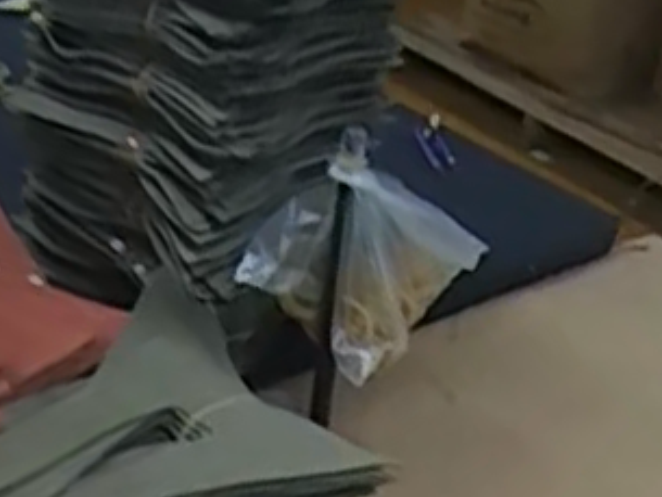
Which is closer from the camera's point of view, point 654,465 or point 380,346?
point 380,346

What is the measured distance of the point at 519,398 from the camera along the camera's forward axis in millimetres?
882

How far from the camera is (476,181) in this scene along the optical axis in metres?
1.096

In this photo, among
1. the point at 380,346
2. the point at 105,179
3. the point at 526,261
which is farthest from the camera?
the point at 526,261

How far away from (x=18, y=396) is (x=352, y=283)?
18.6 cm

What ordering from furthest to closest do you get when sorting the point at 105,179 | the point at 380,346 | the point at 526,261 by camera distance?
the point at 526,261, the point at 105,179, the point at 380,346

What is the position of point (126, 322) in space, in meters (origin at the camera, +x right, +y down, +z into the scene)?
(-0.114, 0.041, 0.735)

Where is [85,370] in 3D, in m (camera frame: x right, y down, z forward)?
(-0.135, 0.067, 0.725)

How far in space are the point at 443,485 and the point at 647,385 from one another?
205 mm

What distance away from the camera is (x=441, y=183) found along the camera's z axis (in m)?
1.091

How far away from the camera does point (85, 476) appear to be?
0.645 metres

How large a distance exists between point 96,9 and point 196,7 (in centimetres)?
6.3

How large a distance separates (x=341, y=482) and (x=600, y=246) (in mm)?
447

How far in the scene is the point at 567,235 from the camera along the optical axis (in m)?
1.039

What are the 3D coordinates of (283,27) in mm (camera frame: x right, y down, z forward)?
(-25, -118, 699)

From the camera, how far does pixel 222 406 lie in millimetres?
684

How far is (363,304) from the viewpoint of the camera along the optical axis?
0.702 metres

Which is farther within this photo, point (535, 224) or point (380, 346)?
point (535, 224)

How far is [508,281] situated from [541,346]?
0.072 metres

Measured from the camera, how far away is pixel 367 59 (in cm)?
79.9

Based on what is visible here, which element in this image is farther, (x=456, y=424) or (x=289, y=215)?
(x=456, y=424)

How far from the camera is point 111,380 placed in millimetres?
703

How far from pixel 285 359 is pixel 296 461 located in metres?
0.178
